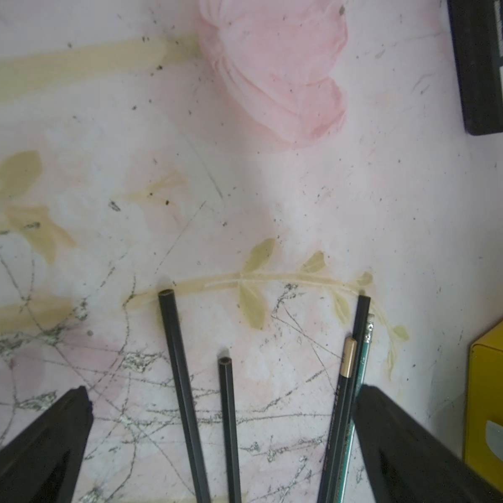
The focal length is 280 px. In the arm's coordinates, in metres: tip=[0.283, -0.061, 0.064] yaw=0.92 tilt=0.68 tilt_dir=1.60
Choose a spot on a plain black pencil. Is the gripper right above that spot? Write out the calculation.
Plain black pencil: pixel (333, 462)
Going straight down, the gripper lands at: (174, 356)
Offset right in the picture ≈ 0.120 m
Offset up in the picture ≈ -0.101 m
Picture right, in the arm's axes = (cos(yaw), sin(yaw)) = (cos(0.92), sin(0.92)) = (0.606, 0.796)
Picture up, in the arm's axes = (-sin(yaw), cos(yaw)) = (-0.796, 0.606)
Move = offset right · picture right + offset up · picture up = 0.120 · (0.606, 0.796) + (-0.101) · (-0.796, 0.606) = (0.153, 0.034) m
Goal = tip + move = (0.283, -0.061) + (0.153, 0.034) = (0.436, -0.027) m
Distance to move = √(0.153² + 0.034²) = 0.157 m
Lined up (within 0.02 m)? 0.157 ≥ 0.02, so no
